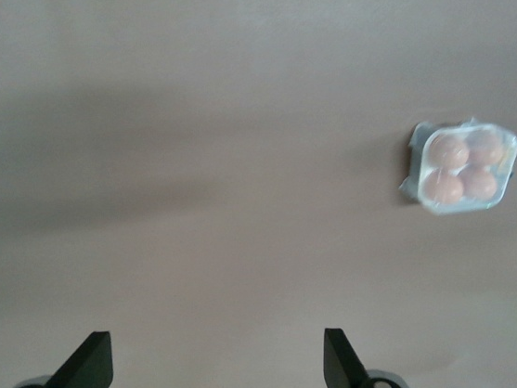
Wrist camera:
How wide is the box, so I know how far to open the claw?
~11.9 cm.
